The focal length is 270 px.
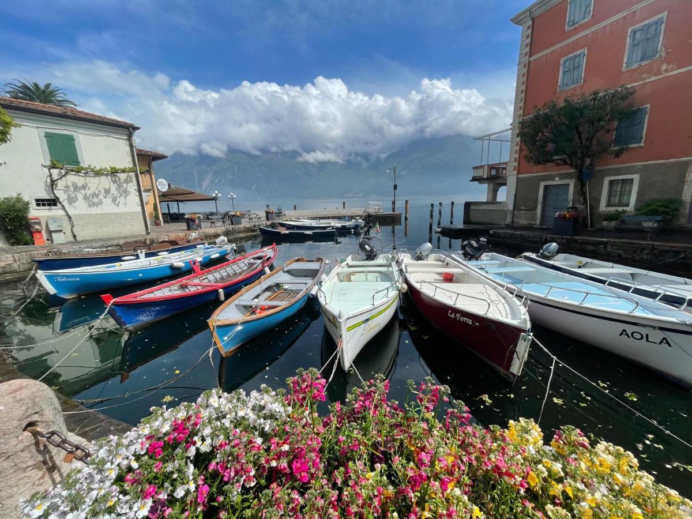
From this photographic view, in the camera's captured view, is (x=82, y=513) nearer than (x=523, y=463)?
Yes

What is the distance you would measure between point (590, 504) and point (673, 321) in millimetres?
5485

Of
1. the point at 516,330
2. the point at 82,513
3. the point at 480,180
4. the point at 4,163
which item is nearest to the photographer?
the point at 82,513

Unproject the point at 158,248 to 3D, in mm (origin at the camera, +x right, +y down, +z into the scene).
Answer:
(-10384, -622, 15211)

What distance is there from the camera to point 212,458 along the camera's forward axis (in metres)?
2.12

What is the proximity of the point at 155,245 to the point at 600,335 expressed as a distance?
18801 mm

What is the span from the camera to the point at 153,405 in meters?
5.28

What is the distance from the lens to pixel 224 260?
17.7 metres

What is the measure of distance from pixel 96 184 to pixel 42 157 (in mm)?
2483

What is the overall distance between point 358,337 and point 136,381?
495cm

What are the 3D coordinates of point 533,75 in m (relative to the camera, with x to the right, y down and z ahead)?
(12.70, -12.43, 18.61)

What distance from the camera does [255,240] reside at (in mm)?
27969

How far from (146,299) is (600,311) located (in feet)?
36.9

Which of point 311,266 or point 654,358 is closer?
point 654,358

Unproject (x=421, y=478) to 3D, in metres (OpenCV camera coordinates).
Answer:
(0.53, 1.52, 1.91)

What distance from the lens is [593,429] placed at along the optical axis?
444 cm

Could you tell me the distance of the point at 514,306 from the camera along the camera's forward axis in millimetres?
6043

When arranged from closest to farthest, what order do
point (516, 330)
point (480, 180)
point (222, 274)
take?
point (516, 330), point (222, 274), point (480, 180)

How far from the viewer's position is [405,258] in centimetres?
1184

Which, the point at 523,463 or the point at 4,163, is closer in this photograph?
the point at 523,463

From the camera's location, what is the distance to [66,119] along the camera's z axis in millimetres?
15852

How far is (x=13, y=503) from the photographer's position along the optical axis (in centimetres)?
197

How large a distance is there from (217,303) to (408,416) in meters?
9.37
